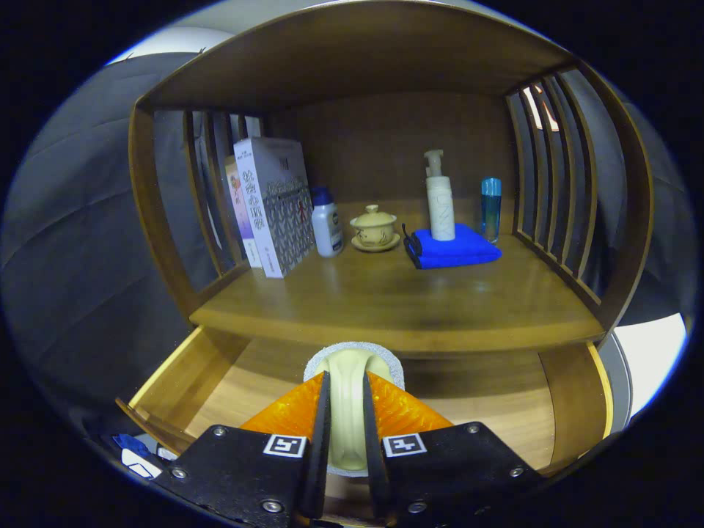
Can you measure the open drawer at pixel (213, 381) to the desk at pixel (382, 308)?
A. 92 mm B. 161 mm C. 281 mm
C
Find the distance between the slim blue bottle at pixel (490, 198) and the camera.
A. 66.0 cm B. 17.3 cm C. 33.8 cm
C
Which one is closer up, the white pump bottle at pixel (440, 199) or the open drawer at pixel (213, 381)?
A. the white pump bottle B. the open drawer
B
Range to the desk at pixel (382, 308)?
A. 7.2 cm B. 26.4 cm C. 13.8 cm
B
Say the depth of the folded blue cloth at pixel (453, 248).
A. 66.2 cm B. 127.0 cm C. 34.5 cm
C
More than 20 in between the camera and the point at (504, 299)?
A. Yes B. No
B
